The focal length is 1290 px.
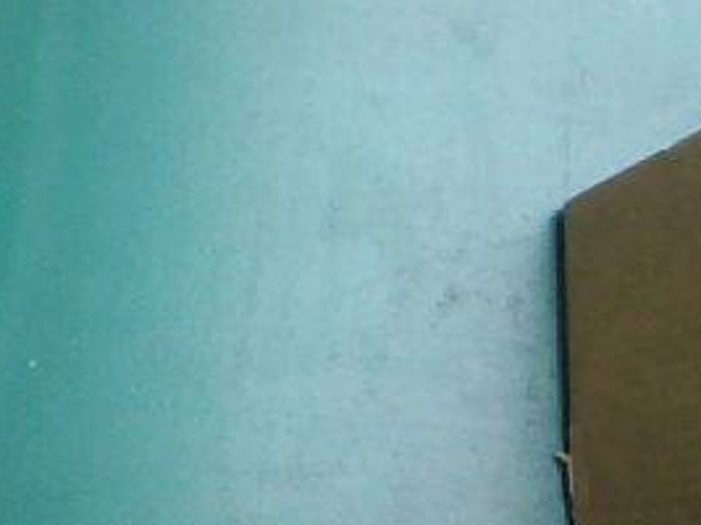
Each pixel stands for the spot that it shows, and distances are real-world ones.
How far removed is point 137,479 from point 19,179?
0.092m

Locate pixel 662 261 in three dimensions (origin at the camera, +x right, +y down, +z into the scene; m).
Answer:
(0.077, 0.000, 0.338)

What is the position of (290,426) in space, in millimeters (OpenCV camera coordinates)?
(-16, 45, 357)

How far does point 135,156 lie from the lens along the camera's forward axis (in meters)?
0.371

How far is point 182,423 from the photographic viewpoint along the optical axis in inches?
13.83

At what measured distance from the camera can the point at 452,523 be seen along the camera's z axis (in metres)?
0.357

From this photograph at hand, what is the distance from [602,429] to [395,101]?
112 millimetres

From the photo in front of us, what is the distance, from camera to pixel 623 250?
1.167 ft

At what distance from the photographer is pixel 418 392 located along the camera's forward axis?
36.6cm

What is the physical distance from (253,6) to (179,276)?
87mm

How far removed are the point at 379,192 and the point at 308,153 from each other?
0.023m

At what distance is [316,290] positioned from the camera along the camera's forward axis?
36.9 cm

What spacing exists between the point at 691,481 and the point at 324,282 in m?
0.112

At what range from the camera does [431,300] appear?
1.228 feet

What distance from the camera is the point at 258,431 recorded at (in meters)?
0.355

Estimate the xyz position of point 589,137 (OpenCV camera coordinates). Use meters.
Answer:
(0.069, -0.036, 0.398)

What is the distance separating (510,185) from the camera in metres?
0.389

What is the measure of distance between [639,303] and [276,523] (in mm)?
110
